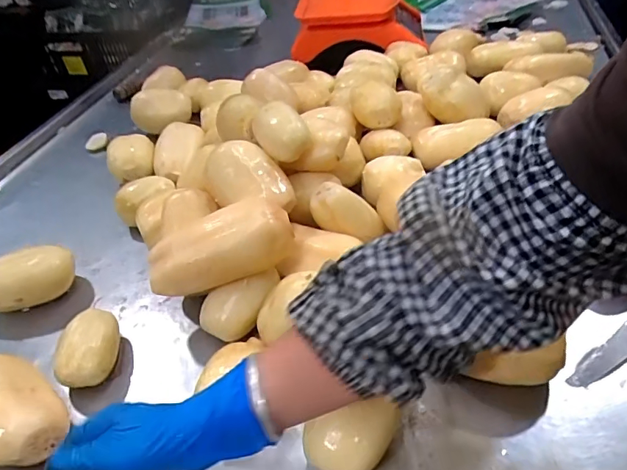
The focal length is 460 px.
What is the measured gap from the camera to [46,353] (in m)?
0.54

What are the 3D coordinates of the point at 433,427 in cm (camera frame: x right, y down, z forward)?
(11.0, 17.6, 42.1)

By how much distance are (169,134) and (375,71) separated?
386 millimetres

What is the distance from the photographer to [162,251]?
0.49 m

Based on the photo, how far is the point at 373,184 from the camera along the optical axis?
0.66 metres

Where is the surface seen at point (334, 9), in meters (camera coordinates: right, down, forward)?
(0.055, -0.586, 1.192)

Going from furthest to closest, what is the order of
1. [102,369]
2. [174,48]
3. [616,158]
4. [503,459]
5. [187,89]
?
[174,48] → [187,89] → [102,369] → [503,459] → [616,158]

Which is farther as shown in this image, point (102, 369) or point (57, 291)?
point (57, 291)

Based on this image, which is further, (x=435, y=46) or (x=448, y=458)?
(x=435, y=46)

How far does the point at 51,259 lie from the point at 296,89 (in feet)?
1.63

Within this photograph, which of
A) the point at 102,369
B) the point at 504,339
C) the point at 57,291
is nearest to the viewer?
the point at 504,339

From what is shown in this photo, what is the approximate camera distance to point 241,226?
47.9 centimetres

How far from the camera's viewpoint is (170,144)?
765 millimetres

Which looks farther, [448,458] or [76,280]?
[76,280]

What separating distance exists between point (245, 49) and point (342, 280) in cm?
113.0

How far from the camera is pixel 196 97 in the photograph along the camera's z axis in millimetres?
928

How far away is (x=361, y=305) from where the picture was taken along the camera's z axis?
28.9 cm

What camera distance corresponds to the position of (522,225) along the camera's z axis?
0.25m

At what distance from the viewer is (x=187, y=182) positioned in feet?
2.33

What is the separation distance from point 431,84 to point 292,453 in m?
0.56

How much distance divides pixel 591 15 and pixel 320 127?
924 millimetres

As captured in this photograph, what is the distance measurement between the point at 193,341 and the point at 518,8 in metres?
1.17

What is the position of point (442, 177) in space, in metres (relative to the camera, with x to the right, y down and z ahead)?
(0.093, -0.041, 0.329)
